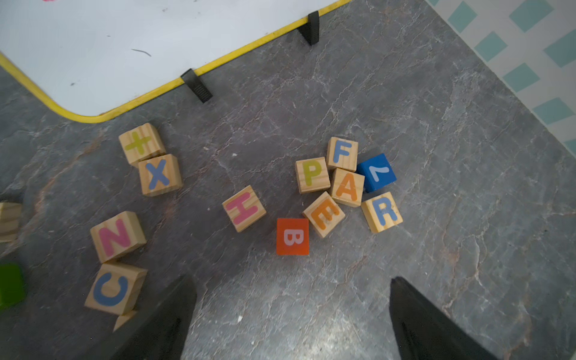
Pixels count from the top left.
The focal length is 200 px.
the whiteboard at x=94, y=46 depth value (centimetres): 15
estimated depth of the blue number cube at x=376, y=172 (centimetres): 21
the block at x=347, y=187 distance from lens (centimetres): 20
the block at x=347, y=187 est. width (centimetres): 3
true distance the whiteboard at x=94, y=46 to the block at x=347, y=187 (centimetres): 23
